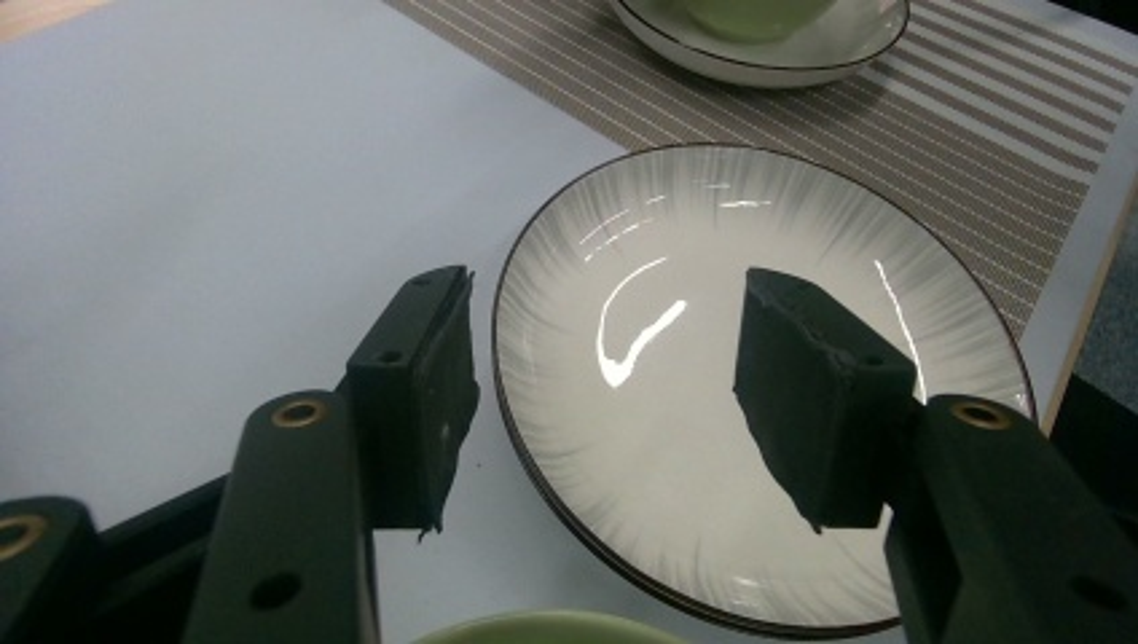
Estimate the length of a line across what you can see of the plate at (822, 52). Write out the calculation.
Physical span ≈ 13.4 cm
Edges: (645, 44), (892, 44)
Span in the image = 892 − 645 = 247 px
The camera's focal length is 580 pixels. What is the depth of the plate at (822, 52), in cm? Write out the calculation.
Depth = focal length × physical span / span in the image = 580 × 13.4 / 247 = 31.5 cm
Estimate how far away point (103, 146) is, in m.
0.272
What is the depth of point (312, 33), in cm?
32.8
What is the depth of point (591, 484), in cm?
18.9
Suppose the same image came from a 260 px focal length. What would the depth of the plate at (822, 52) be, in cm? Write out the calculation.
Depth = focal length × physical span / span in the image = 260 × 13.4 / 247 = 14.1 cm
